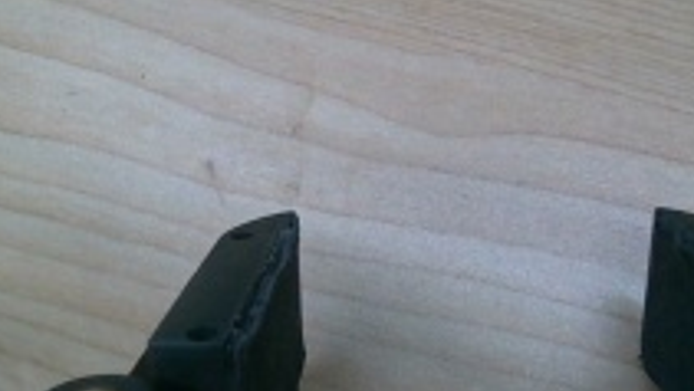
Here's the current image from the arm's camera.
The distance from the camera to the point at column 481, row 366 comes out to 110mm.
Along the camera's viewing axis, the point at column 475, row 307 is 115mm out.
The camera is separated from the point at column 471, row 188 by 125mm.
